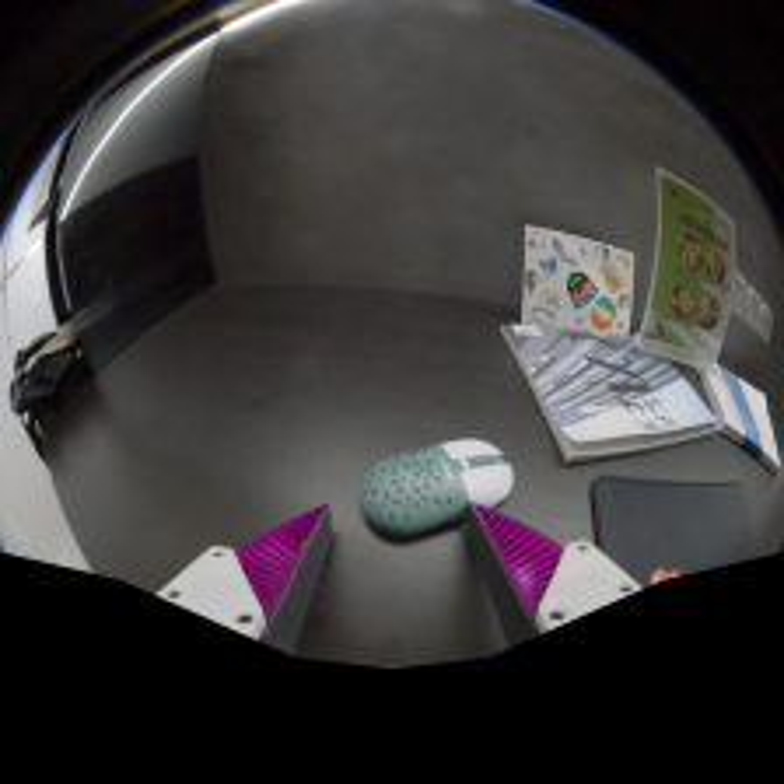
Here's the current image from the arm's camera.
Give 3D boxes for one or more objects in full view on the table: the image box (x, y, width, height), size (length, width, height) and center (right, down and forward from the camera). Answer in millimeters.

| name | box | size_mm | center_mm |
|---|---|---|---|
| green and white computer mouse | [360, 438, 154, 98] | [106, 54, 28] | [32, 66, 202] |

